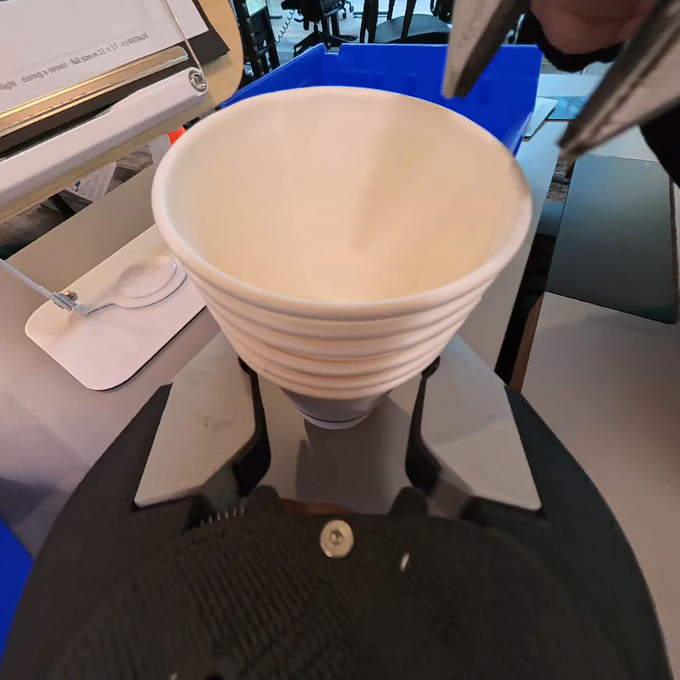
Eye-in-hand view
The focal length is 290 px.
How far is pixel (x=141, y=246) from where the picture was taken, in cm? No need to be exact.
~35 cm
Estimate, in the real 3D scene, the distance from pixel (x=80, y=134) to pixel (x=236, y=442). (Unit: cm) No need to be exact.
~21 cm
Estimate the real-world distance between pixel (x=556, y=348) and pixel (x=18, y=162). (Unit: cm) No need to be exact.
~36 cm
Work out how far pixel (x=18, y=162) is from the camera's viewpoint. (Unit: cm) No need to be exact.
~15 cm
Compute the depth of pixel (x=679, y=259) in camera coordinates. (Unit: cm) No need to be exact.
~26 cm
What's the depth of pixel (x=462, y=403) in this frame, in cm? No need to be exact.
~8 cm
